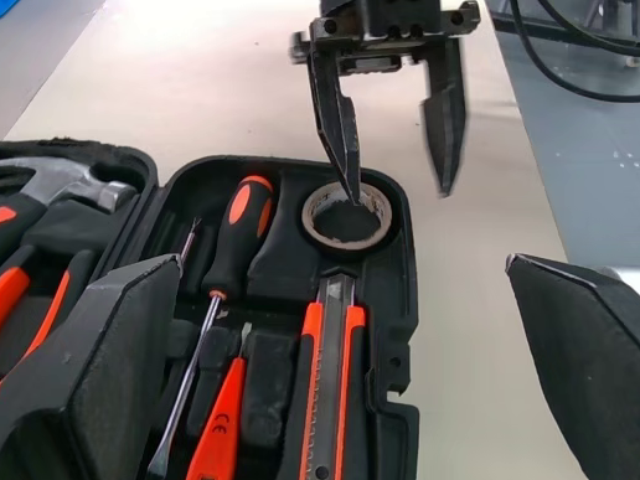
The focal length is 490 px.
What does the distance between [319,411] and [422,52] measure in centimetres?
17.7

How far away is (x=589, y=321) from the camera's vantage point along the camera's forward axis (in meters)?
0.076

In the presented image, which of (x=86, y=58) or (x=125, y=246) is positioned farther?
(x=86, y=58)

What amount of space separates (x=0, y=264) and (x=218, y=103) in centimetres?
19.6

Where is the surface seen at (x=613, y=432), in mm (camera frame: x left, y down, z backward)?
(-42, 28, -70)

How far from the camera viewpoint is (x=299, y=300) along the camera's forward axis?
0.243m

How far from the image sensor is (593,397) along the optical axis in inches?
2.94

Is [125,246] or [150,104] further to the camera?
[150,104]

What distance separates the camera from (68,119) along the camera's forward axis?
0.373 metres

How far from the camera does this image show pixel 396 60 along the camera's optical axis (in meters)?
0.258

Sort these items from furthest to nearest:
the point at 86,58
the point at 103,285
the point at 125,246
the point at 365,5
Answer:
the point at 86,58 → the point at 125,246 → the point at 365,5 → the point at 103,285

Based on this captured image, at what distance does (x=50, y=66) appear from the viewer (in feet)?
1.401

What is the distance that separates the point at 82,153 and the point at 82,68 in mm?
162

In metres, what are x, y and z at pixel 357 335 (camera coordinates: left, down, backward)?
(-0.017, 0.044, -0.224)

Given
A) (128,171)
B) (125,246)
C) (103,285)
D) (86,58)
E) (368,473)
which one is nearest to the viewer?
(103,285)

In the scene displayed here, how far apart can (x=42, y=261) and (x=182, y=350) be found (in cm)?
10.4

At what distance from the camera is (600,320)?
0.242ft

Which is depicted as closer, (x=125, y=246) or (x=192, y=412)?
(x=192, y=412)

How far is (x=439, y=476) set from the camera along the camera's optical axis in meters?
0.206

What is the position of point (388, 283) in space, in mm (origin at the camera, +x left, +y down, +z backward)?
(-34, 22, -243)

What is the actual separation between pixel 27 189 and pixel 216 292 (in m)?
0.144

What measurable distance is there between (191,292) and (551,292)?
192 millimetres

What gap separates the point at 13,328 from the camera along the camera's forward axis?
9.05 inches
